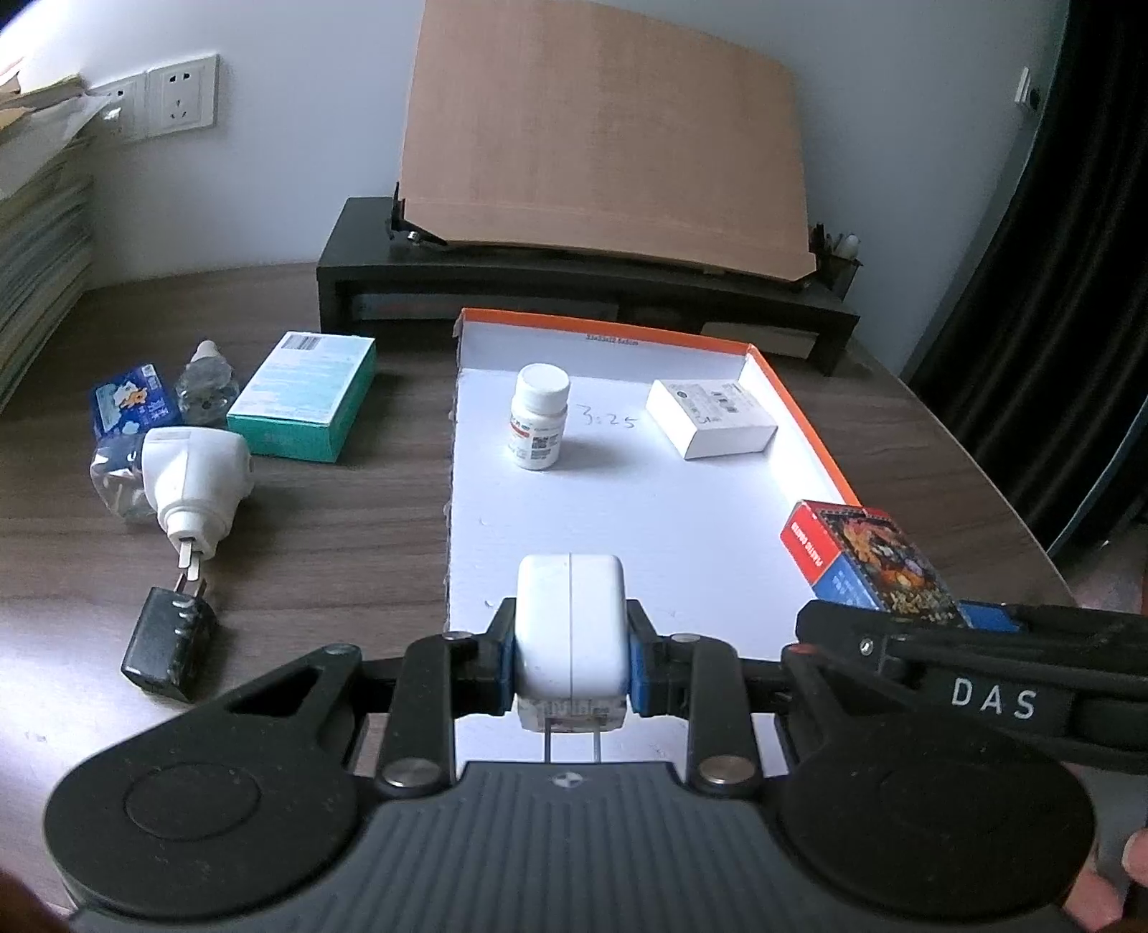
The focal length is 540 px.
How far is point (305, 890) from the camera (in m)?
0.04
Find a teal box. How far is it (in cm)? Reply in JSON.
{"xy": [306, 406], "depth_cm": 28.7}
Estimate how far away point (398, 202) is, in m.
0.35
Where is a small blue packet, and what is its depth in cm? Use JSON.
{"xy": [130, 402], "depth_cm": 25.4}
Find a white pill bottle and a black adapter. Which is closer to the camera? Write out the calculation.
White pill bottle: at (540, 417), depth ~ 30.0 cm
Black adapter: at (169, 643), depth ~ 17.7 cm
Depths: 17.7 < 30.0
Answer: black adapter
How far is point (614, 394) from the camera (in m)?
0.40
